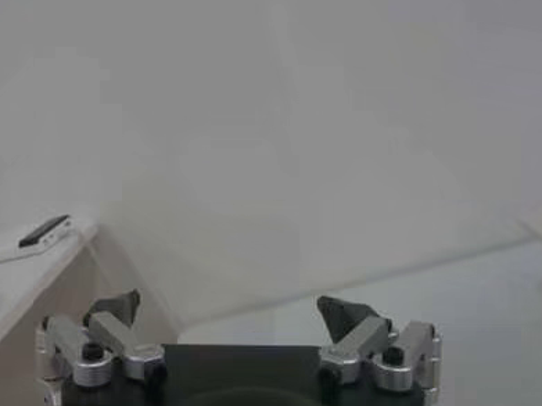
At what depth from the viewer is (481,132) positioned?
593 mm

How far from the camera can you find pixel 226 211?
2.071 ft

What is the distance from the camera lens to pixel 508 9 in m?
0.547

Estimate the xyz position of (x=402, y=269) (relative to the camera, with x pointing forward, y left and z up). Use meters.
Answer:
(0.651, -0.176, -0.090)

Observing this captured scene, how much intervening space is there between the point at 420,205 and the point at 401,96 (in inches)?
5.73

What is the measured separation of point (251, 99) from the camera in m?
0.582

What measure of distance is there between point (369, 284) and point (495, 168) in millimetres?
218

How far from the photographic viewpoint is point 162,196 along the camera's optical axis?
0.625 m

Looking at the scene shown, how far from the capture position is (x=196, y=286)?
0.669 metres

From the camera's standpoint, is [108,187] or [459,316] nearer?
[459,316]

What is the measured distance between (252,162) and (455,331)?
0.307 metres

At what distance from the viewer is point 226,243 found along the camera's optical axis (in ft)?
2.119

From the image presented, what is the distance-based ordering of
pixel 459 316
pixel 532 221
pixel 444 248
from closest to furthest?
1. pixel 532 221
2. pixel 459 316
3. pixel 444 248

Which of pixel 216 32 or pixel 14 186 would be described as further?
pixel 14 186

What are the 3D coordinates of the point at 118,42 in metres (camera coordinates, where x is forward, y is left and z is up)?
(0.560, 0.196, 0.207)

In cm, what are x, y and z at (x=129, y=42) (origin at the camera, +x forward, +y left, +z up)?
(56.0, 18.1, 20.6)

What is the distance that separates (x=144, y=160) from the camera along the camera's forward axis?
23.99 inches

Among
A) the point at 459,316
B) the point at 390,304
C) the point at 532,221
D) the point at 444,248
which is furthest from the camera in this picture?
the point at 444,248

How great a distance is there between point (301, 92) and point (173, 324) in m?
0.393

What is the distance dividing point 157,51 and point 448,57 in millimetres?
354

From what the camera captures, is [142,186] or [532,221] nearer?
[532,221]

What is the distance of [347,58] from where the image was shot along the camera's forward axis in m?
0.566

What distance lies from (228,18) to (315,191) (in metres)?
0.248
